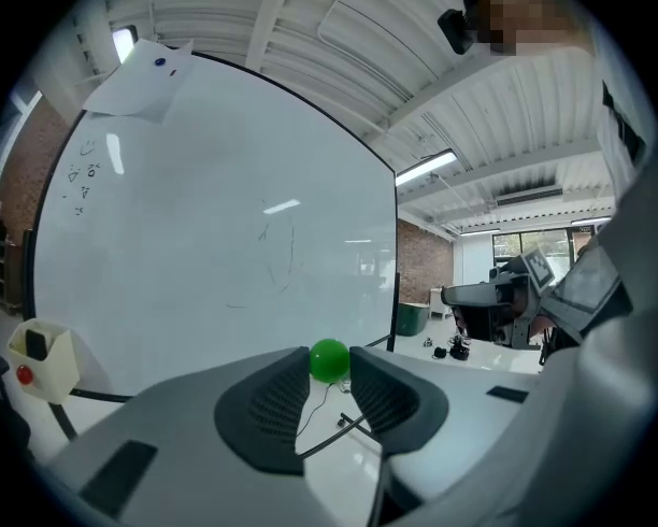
**Tell me whether the point at [214, 288] is closer to the camera than the green magnet at pixel [328, 360].**
no

**What distance is the point at [196, 360] from the camera at? A rough figure will do.**
It's 10 inches away.

**camera to the point at [208, 141] distance pls
A rough figure will do.**
About 11 inches from the camera.

**How far into the scene is the point at [400, 264], counting from the camera? A rough figure will do.**
Roughly 153 inches.

**I'd like to know the distance between the green magnet at pixel [328, 360] and the point at [214, 288]. A rough figure will do.**
Looks like 12 inches.

